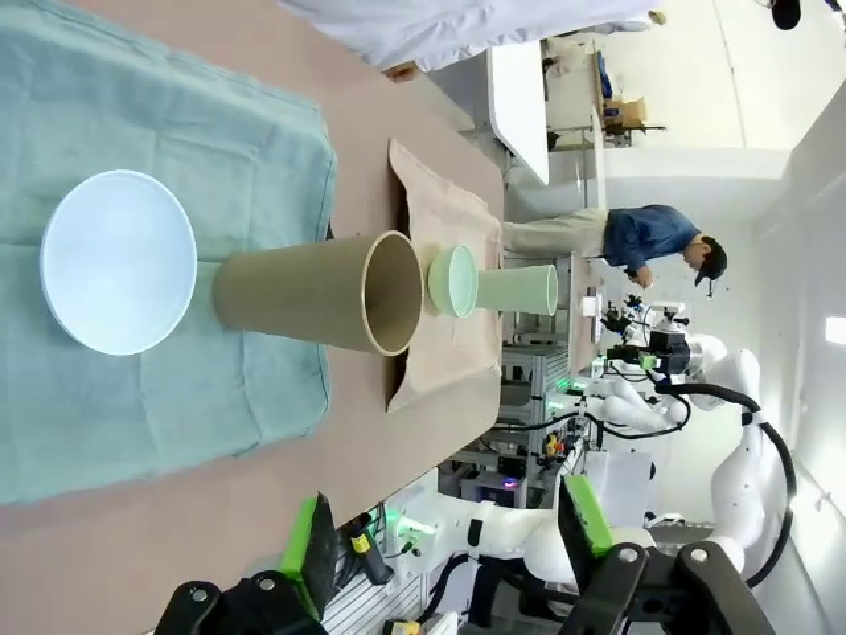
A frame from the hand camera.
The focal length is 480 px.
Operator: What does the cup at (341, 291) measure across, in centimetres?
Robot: Looks like 7.2 centimetres.
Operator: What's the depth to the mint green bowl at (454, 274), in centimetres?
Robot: 75.8 centimetres or so.
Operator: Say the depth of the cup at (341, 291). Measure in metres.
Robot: The depth is 0.316 metres.
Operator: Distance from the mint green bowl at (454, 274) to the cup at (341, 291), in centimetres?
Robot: Roughly 45.9 centimetres.
